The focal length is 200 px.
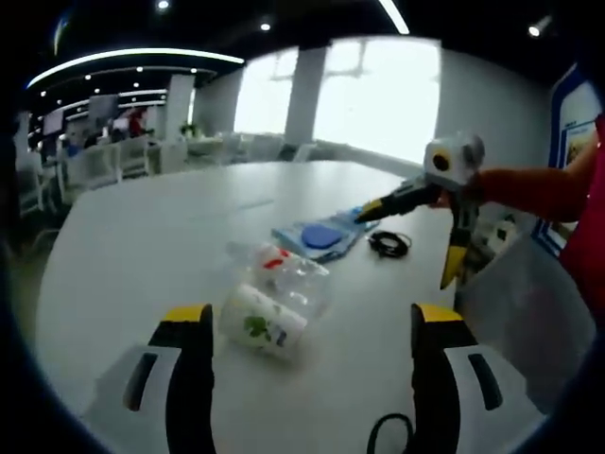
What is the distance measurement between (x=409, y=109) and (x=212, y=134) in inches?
185.26

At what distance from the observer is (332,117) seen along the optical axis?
8.712 ft

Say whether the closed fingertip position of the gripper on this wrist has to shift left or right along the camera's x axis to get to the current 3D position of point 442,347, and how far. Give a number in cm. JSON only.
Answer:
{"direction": "right", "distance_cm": 5.6}

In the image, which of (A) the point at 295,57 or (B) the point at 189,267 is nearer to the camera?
(B) the point at 189,267

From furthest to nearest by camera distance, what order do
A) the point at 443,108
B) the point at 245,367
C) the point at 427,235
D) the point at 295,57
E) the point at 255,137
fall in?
the point at 295,57 → the point at 255,137 → the point at 443,108 → the point at 427,235 → the point at 245,367

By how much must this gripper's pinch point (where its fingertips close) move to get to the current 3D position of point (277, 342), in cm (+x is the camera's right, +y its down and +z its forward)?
(-2.9, 6.4, 4.1)

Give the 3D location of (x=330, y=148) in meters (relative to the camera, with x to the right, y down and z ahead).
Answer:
(0.284, -1.078, 2.776)

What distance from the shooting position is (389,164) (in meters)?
2.325

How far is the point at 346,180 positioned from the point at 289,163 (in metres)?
0.493

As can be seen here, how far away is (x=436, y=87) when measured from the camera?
1.655 metres

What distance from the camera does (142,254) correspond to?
280 millimetres

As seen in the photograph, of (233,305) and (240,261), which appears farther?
(240,261)

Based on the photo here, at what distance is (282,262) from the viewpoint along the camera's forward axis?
271mm

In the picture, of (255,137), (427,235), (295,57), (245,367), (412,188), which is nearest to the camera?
(245,367)

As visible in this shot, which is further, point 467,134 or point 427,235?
point 427,235

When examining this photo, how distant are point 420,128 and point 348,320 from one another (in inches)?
97.27

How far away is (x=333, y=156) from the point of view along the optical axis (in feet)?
9.147

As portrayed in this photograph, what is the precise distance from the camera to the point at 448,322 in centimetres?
7.2

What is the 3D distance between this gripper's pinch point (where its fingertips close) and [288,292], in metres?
0.178

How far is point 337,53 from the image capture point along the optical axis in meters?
2.247

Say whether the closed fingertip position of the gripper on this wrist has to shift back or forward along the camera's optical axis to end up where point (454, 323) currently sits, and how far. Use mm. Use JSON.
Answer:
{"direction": "back", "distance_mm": 55}

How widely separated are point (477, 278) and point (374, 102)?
2609 millimetres

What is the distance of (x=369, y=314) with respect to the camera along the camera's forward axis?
0.875 feet

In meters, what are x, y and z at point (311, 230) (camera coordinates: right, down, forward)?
(0.001, 0.018, 0.452)

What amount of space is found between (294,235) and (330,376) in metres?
0.293

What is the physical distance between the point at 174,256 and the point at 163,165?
286.8 centimetres

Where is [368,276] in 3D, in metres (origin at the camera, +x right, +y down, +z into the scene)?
(0.106, 0.100, 0.352)
